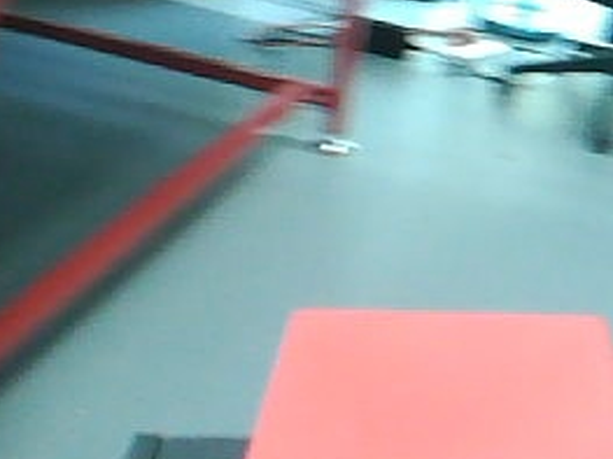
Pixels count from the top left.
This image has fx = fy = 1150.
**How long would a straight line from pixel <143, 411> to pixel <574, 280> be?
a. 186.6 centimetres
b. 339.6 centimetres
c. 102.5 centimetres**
c

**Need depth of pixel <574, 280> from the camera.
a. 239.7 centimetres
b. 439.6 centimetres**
a

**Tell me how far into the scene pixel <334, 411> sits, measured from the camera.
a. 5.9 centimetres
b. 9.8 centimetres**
b

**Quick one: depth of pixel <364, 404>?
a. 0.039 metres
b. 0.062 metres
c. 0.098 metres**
c

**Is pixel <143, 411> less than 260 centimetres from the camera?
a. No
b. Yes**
b

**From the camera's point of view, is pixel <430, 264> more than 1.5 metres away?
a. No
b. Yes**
b

